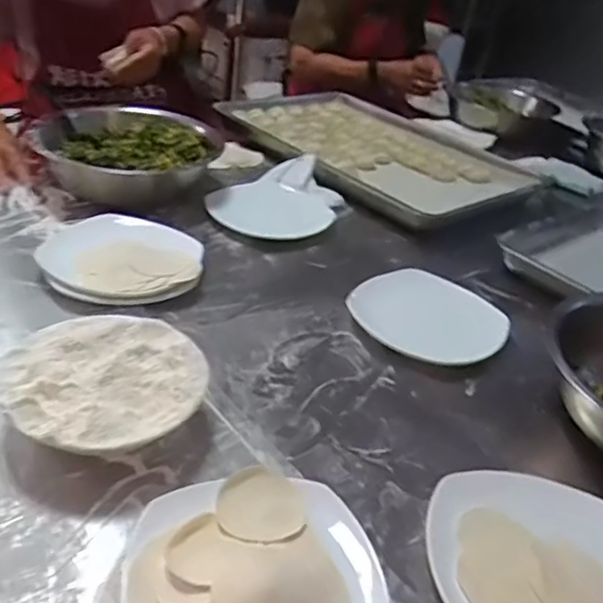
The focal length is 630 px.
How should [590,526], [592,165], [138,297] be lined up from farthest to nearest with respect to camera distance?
1. [592,165]
2. [138,297]
3. [590,526]

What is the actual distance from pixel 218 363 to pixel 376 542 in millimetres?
252

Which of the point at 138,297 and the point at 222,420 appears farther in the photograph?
the point at 138,297

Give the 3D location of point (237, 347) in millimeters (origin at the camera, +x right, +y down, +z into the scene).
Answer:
(-71, 51, 696)

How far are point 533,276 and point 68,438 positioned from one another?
26.97 inches

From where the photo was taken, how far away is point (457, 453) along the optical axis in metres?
0.609

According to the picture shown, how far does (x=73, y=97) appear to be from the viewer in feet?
4.030

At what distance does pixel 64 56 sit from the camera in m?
1.184

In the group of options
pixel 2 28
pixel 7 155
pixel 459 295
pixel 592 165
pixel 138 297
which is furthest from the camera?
pixel 592 165

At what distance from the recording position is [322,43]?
1.677m

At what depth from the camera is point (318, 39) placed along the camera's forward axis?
66.25 inches

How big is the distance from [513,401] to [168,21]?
979 mm

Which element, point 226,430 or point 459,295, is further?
point 459,295

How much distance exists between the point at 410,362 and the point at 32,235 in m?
0.522

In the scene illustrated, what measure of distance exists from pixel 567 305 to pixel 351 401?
27.1cm

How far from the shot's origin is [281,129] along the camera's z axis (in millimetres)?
1300

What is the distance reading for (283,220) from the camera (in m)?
0.964

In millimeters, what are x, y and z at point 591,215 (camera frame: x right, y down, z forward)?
(521, -154, 1128)

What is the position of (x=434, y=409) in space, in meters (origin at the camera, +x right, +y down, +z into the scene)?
(0.141, 0.114, 0.662)

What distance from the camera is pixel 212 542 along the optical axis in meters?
0.463

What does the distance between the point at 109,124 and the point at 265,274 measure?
41.2 cm

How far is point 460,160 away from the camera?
1314 mm
